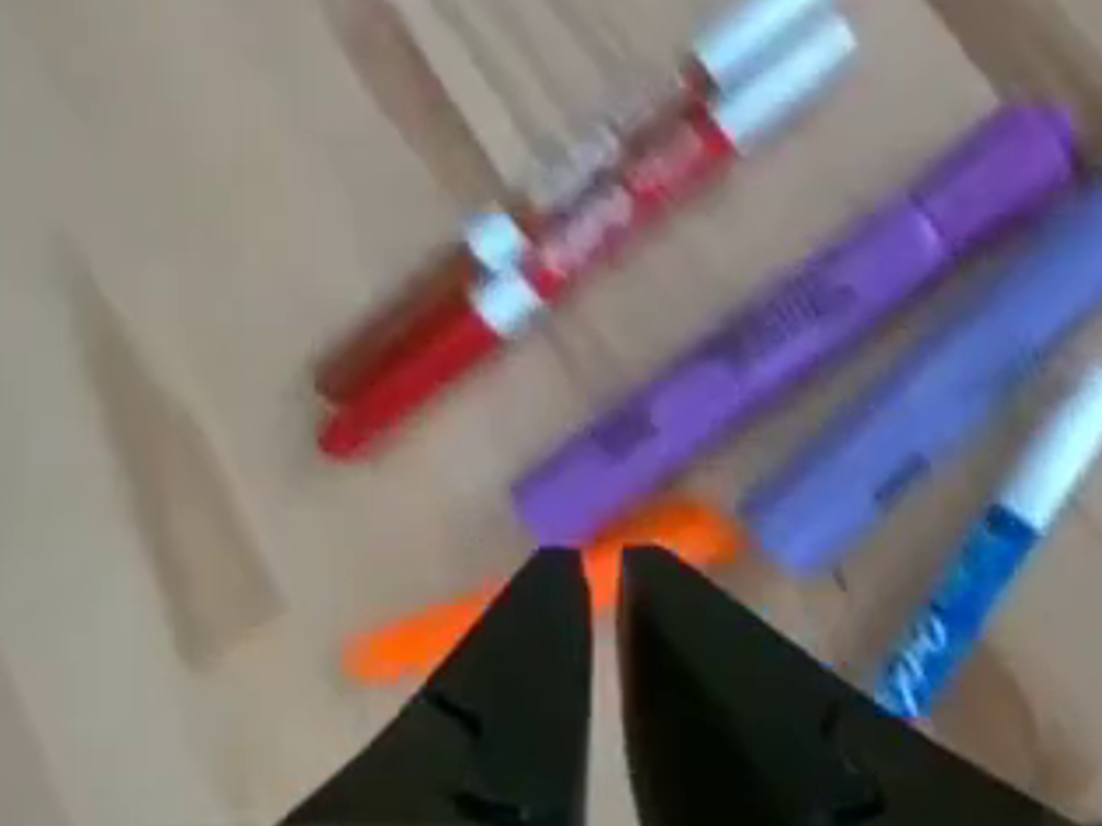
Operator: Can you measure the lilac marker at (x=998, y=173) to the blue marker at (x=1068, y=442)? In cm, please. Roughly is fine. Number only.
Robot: 5
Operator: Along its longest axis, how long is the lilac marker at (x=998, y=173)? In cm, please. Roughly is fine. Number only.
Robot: 12
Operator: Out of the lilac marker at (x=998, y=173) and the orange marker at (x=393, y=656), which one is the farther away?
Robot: orange marker
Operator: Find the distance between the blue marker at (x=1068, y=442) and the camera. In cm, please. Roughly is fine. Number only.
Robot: 20
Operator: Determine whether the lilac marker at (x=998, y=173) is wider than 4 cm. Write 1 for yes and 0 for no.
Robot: 0
